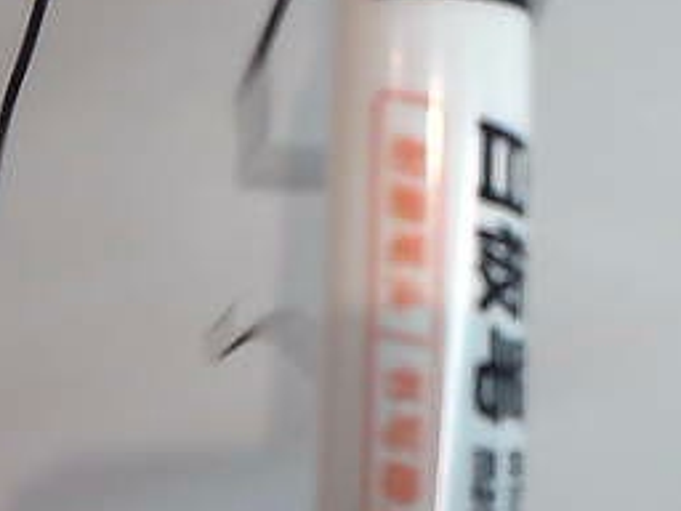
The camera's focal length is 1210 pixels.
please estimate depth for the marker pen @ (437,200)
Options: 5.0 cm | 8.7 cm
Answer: 8.7 cm
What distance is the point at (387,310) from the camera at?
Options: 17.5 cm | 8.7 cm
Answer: 8.7 cm
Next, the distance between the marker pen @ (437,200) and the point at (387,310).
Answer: 0.9 cm
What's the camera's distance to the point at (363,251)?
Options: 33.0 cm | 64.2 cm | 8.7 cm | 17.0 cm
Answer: 8.7 cm
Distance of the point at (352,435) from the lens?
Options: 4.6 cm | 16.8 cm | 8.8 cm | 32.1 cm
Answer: 8.8 cm
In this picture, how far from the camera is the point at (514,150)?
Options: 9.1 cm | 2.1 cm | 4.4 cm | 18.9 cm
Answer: 9.1 cm
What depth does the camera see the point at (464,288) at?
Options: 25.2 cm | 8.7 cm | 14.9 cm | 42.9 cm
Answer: 8.7 cm
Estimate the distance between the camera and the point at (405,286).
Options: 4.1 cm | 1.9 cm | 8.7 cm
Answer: 8.7 cm
